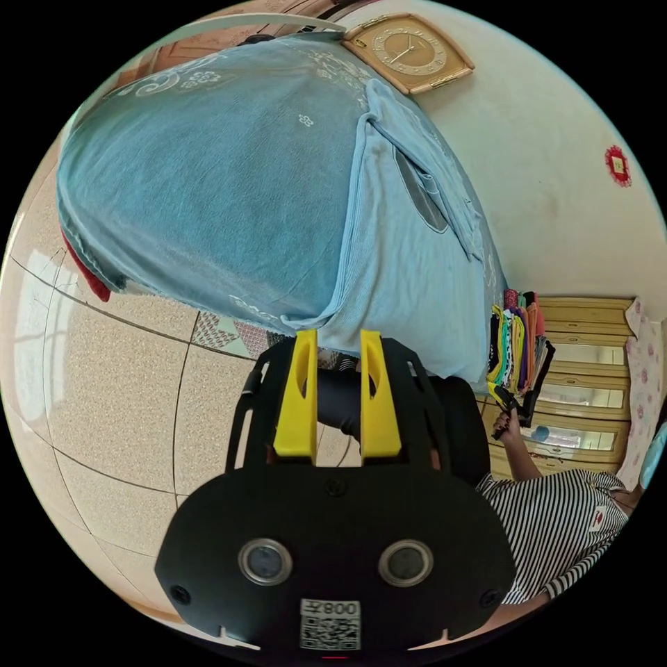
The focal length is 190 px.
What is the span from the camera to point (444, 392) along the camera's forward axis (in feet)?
1.231

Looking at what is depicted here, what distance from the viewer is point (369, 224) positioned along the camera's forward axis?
0.174m

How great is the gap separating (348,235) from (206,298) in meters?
0.168

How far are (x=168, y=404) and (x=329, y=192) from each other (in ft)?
2.156

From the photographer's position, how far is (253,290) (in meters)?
0.156

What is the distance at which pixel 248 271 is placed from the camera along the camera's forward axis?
0.134 m

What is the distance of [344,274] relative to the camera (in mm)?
163

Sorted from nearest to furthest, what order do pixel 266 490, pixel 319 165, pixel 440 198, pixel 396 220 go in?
pixel 266 490 → pixel 319 165 → pixel 396 220 → pixel 440 198

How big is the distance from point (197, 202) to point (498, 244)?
4.897ft

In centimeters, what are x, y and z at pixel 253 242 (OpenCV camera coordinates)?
(-6.0, -7.1, 12.4)

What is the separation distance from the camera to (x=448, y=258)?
0.334 m

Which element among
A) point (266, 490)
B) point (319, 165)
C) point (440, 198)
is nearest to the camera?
point (266, 490)

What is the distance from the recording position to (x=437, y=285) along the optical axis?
0.291 metres

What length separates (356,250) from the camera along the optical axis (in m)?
0.169

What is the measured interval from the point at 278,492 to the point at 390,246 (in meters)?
0.231

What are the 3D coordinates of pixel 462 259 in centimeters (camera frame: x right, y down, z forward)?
(31.4, -20.1, 40.6)

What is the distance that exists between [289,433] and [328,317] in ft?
0.402

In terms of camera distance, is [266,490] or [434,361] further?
[434,361]

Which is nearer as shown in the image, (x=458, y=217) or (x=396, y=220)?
(x=396, y=220)

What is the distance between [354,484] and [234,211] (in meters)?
0.164

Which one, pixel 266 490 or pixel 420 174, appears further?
pixel 420 174

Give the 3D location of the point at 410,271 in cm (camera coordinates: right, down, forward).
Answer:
(9.4, -8.8, 23.2)

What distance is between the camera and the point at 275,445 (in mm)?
62
